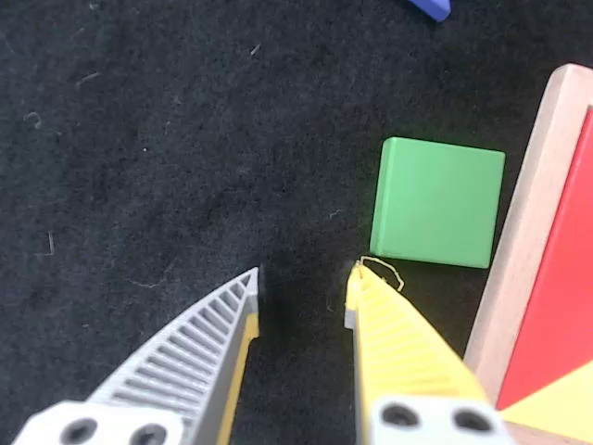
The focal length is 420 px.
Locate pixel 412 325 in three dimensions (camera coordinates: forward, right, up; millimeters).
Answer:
(100, 30, -26)

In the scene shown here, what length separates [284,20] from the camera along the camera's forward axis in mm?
124

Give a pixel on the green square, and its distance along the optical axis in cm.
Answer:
[437,200], 12.2 cm

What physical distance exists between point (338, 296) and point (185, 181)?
58 mm

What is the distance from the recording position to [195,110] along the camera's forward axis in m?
0.12

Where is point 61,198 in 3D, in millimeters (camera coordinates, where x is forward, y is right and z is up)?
(123, -66, 5)

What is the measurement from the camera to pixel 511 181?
130mm

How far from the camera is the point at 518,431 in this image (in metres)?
0.13

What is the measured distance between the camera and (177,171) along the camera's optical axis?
0.12 meters

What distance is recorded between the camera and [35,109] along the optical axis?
0.400 feet

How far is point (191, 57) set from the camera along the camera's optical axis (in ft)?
0.41

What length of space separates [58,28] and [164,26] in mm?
30

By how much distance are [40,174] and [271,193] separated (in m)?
0.07

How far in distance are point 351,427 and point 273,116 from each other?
9.9 cm

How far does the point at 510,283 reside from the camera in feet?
0.42
